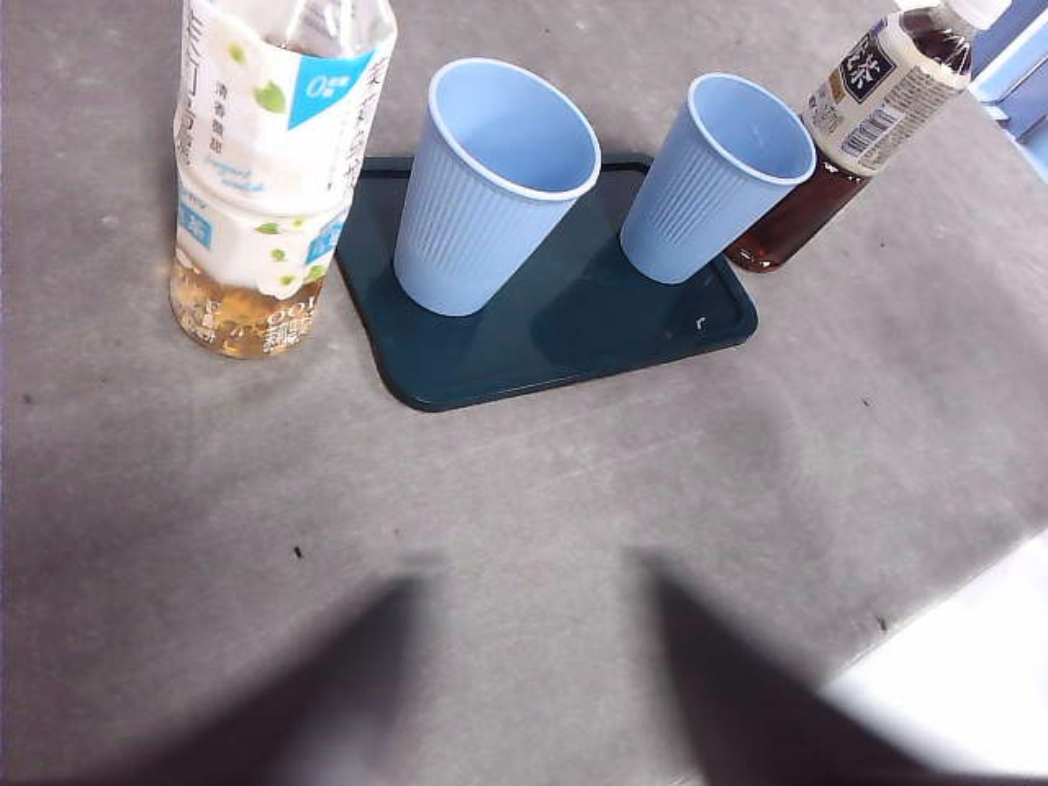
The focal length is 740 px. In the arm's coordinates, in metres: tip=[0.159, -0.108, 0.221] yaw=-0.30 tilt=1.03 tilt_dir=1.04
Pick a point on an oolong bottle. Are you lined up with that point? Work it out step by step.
Oolong bottle: pixel (271, 162)
Where the gripper would land if lowered straight down: (345, 779)
Error right in the image ≈ -0.069 m
Error up in the image ≈ 0.156 m
Image right, in the arm's axes = (cos(yaw), sin(yaw)) = (cos(-0.30), sin(-0.30)) = (0.955, -0.296)
Image up, in the arm's axes = (-sin(yaw), cos(yaw)) = (0.296, 0.955)
Move = error right × image right + error up × image up = -0.069 × (0.955, -0.296) + 0.156 × (0.296, 0.955) = (-0.020, 0.169) m
Target = tip + move = (0.159, -0.108) + (-0.020, 0.169) = (0.139, 0.061) m
Distance to move = √((-0.020)² + 0.169²) = 0.170 m
Lined up (within 0.02 m)? 0.170 ≥ 0.02, so no
